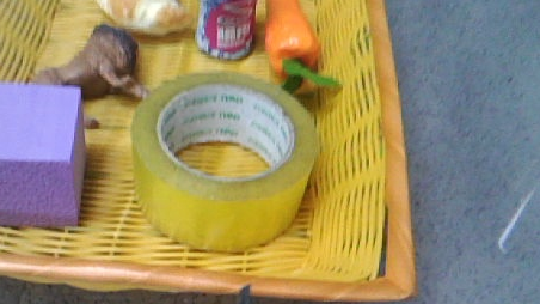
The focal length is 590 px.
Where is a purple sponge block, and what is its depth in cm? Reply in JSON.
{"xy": [18, 156], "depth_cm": 30.7}
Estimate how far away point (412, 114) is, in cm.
45.6
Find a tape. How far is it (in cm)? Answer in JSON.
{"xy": [204, 210], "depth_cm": 31.8}
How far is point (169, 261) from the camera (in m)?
0.340
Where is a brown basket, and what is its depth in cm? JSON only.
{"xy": [20, 12], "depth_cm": 45.1}
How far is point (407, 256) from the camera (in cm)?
29.1
